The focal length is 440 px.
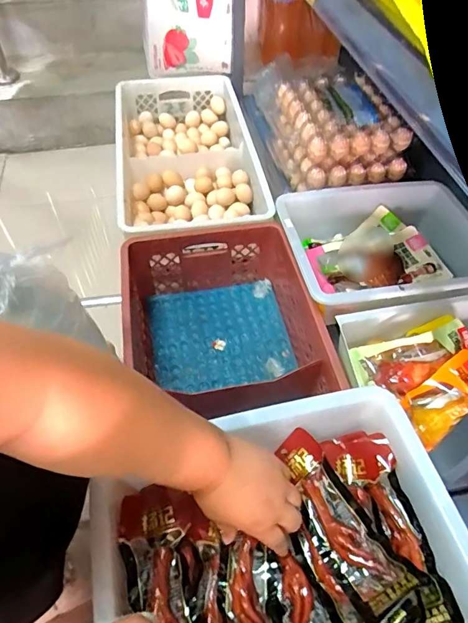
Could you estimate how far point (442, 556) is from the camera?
0.462m

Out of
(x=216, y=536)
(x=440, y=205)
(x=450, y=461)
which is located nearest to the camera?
(x=450, y=461)

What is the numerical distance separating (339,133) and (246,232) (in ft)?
0.903

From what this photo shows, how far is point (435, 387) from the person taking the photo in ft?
2.062

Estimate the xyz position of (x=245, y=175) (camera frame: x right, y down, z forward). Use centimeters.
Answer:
(2.9, -34.6, 111.6)

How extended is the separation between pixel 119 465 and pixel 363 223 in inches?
30.46

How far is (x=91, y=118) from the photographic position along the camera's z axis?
138.8 centimetres

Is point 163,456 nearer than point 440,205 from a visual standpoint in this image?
Yes

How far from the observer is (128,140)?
4.323ft

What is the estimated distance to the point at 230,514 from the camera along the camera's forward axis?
412 millimetres

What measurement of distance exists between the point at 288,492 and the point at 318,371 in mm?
287

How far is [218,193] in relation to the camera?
1102 mm

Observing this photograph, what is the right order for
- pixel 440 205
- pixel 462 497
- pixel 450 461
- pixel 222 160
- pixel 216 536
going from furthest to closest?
pixel 222 160 > pixel 440 205 > pixel 462 497 > pixel 216 536 > pixel 450 461

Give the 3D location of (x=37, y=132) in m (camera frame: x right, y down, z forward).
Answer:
(-0.634, -0.576, 1.412)

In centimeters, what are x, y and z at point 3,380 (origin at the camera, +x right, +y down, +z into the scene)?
(-12.0, 3.6, 22.8)

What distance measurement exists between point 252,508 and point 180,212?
32.19 inches

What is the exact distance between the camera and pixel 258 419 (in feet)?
1.686

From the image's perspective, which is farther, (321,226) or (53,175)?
(53,175)

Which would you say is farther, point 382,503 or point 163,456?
point 382,503

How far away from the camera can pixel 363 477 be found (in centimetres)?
51.3

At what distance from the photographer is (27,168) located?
4.653 feet

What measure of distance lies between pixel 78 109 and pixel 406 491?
4.462 ft

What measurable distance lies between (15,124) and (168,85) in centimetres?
49.3
